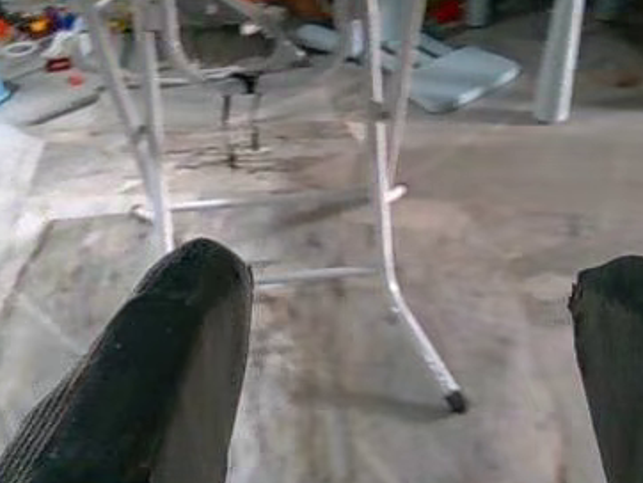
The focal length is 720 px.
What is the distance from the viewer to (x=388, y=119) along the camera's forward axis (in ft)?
3.472

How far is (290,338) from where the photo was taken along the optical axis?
46.54 inches

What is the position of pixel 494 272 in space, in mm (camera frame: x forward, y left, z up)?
(1275, -309, -56)

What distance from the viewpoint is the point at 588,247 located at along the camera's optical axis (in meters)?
1.317

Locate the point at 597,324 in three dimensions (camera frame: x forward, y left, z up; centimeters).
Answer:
(9.4, -3.7, -1.1)

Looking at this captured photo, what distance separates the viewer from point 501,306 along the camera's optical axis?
1.211 metres

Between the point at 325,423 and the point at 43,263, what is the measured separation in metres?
0.657

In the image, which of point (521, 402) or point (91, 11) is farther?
point (521, 402)

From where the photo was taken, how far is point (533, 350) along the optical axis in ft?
3.707

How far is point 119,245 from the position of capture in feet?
4.590

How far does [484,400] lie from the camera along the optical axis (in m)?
1.062

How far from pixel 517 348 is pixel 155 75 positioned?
2.253 ft

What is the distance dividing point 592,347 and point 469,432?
0.974 metres

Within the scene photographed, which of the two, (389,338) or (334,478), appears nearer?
(334,478)

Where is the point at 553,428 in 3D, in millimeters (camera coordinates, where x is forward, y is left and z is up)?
(1017, -333, -269)

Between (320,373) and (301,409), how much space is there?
0.242ft

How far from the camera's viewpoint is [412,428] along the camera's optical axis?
1.031 meters

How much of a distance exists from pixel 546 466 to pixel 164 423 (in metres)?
1.009

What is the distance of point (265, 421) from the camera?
3.463 ft

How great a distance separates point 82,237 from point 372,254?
56.9cm

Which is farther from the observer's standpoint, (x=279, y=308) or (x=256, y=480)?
(x=279, y=308)
